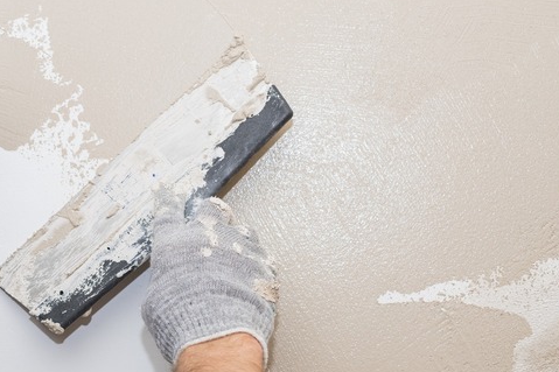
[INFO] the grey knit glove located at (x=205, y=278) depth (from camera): 913 millimeters
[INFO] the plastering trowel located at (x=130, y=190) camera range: 969 millimeters
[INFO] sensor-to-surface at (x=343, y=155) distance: 981 millimeters
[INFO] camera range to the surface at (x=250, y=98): 952 millimeters
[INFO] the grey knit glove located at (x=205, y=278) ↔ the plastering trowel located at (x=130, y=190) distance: 110 millimeters
